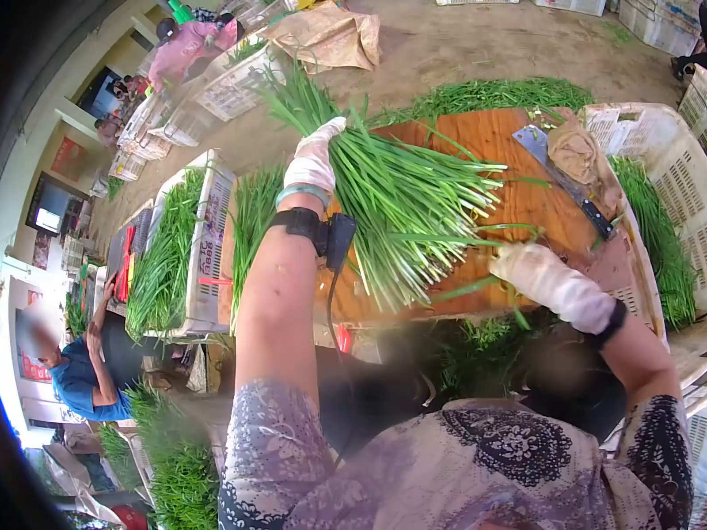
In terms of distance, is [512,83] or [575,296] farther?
[512,83]

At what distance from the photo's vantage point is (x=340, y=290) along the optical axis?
480 mm

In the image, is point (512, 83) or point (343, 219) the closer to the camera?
point (343, 219)

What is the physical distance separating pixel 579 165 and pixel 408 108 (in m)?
0.811

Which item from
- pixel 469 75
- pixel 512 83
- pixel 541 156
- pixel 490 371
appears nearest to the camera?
pixel 541 156

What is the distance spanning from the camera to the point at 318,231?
1.073ft

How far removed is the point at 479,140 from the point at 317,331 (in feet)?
2.395

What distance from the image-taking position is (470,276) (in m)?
0.405

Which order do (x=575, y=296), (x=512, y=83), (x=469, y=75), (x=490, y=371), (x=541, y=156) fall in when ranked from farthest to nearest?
(x=469, y=75), (x=512, y=83), (x=490, y=371), (x=541, y=156), (x=575, y=296)

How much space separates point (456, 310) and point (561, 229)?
0.227 metres

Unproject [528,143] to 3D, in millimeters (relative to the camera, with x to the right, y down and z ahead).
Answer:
(322, -235, 400)

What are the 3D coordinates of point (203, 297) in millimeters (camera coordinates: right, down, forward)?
(-474, 99, 755)

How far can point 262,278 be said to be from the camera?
26.7cm

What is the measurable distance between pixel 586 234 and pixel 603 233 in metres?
0.033

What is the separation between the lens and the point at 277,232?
30.3 cm

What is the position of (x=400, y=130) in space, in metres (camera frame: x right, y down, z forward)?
(0.091, -0.283, 0.518)

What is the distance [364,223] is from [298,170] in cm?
12.0

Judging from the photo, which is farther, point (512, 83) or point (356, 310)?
point (512, 83)

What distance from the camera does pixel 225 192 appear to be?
0.920m

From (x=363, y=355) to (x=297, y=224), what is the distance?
634mm

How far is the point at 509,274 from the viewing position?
0.318 meters

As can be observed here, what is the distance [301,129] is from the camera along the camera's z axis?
1.204 feet

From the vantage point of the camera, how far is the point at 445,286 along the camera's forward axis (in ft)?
1.356
